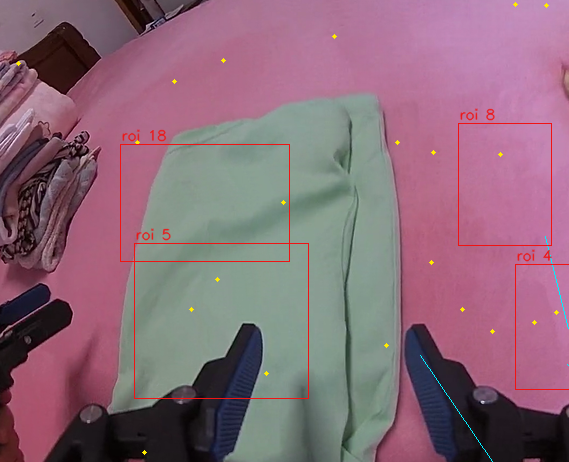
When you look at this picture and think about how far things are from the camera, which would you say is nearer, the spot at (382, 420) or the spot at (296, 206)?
It's the spot at (382, 420).

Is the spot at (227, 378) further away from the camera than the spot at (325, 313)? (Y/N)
N

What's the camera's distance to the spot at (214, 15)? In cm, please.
Approximately 88.5cm.

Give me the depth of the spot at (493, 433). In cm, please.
It's roughly 5.2cm from the lens.

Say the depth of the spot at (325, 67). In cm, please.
I'd estimate 35.9cm.

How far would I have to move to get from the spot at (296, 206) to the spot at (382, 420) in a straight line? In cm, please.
About 16.0cm, straight-line.

